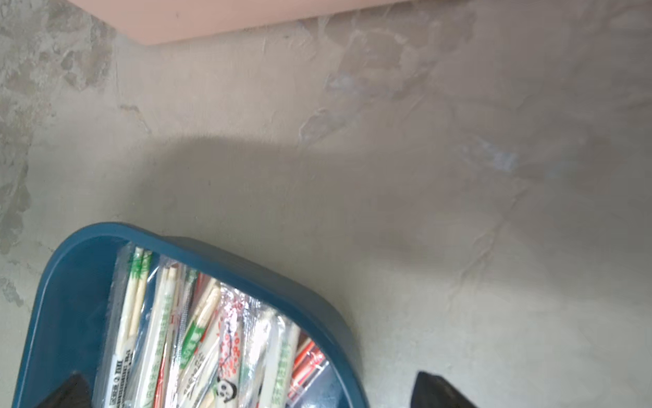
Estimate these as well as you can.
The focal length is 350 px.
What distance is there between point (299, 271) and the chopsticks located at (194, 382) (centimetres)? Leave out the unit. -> 8.3
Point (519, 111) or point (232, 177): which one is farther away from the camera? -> point (232, 177)
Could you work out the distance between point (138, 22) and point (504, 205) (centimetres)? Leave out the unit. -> 20.4
